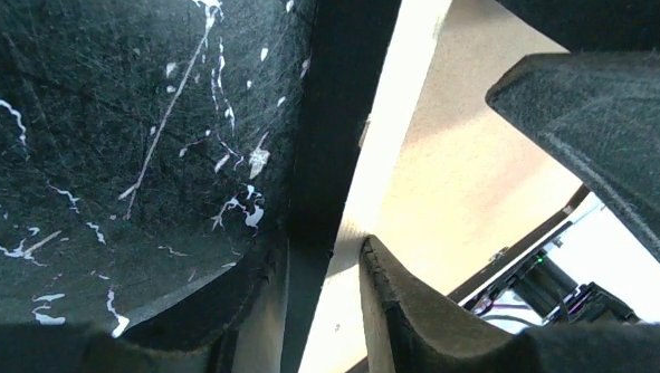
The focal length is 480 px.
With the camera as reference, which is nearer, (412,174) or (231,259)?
(231,259)

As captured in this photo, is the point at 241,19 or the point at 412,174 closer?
the point at 241,19

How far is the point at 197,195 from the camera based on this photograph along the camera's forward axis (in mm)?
111

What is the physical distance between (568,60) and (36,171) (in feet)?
0.30

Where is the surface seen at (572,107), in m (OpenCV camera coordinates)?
(0.041, -0.013, 0.081)

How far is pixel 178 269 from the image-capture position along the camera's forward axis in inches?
5.01

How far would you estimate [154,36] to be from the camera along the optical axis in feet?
0.25

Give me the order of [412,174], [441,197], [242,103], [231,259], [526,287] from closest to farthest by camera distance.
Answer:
[242,103] → [231,259] → [412,174] → [441,197] → [526,287]

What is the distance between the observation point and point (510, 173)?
24.1 centimetres

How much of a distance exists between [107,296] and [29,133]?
0.05 metres

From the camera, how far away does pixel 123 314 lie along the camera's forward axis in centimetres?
12.5

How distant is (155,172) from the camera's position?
0.320 feet

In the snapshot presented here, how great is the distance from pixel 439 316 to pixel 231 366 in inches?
1.39

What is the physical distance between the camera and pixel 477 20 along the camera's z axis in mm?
122

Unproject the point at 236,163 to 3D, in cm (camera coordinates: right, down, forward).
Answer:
(-2.2, -0.5, 11.2)

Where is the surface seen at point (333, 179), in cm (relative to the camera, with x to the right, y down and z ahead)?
(0.1, -0.2, 11.7)

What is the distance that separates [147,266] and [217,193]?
0.082 ft

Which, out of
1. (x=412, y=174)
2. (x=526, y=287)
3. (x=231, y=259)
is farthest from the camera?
(x=526, y=287)

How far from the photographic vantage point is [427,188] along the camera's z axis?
0.591 feet

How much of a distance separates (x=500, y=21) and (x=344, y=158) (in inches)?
2.39

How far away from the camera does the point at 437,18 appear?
0.09 m

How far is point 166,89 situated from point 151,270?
0.05 meters
